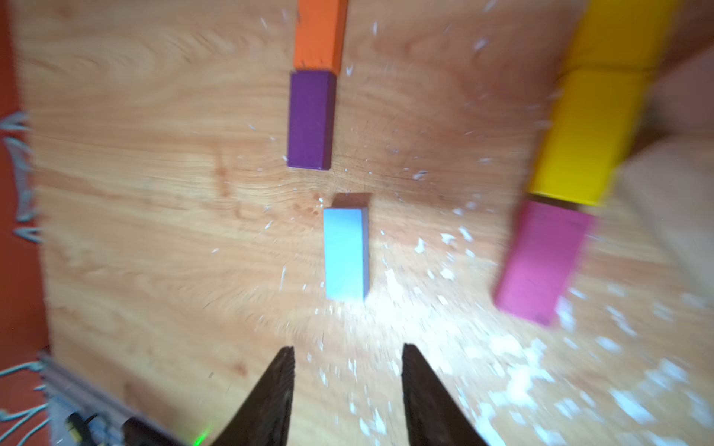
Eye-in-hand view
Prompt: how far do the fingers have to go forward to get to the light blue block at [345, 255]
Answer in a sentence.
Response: The light blue block at [345, 255] is 80 mm ahead.

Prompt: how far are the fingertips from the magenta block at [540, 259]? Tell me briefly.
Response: roughly 113 mm

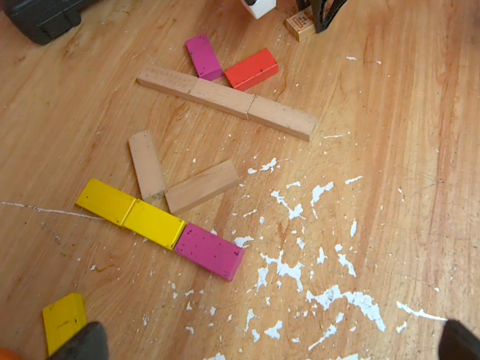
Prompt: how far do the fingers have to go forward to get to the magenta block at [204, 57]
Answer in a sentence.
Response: The magenta block at [204, 57] is 354 mm ahead.

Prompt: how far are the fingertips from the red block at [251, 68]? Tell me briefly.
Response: roughly 336 mm

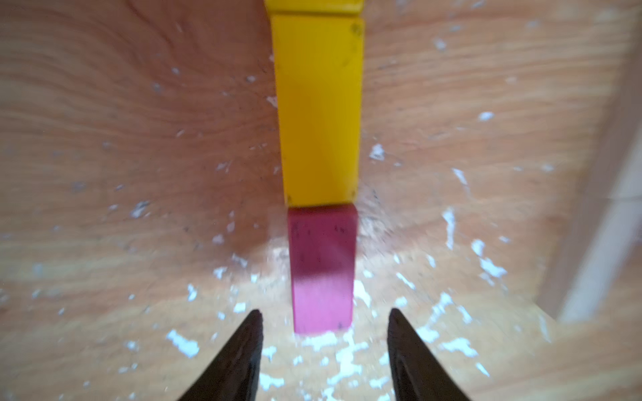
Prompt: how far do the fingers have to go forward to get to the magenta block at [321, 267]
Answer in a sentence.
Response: The magenta block at [321, 267] is 10 mm ahead.

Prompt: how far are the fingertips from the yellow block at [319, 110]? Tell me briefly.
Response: roughly 79 mm

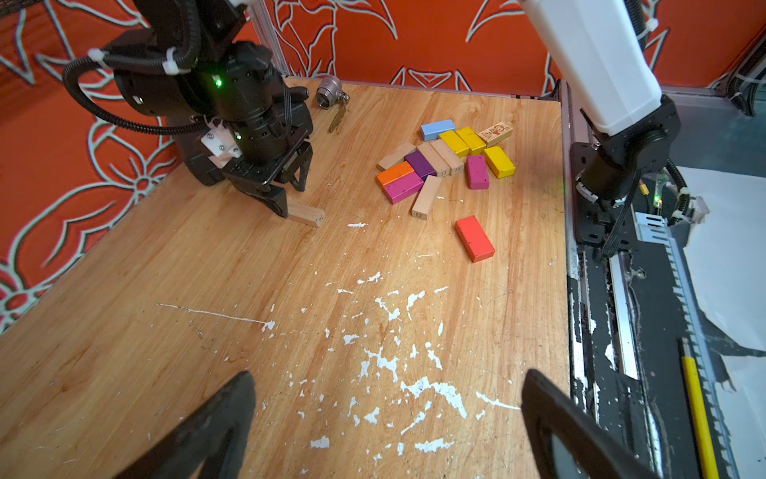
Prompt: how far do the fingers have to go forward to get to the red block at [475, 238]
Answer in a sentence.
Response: The red block at [475, 238] is 263 mm ahead.

